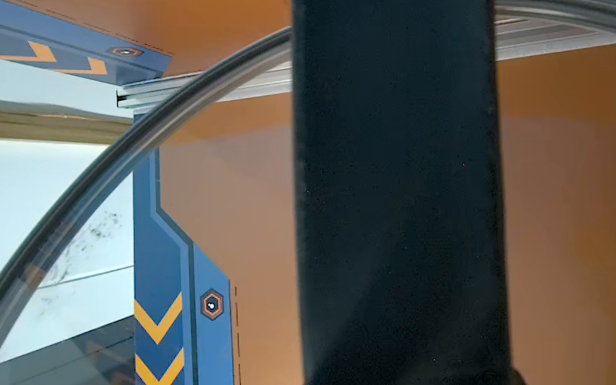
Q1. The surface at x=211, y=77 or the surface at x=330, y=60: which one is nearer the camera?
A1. The surface at x=330, y=60

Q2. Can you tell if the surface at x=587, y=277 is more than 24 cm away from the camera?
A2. Yes

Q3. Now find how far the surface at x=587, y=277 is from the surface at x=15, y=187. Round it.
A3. 198 cm

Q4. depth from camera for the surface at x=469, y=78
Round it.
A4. 7 cm

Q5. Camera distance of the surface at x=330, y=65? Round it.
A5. 8 cm

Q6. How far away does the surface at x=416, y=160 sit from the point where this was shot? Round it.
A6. 7 cm

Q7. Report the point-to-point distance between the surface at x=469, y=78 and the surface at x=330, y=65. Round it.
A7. 2 cm

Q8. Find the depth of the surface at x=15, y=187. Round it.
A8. 201 cm

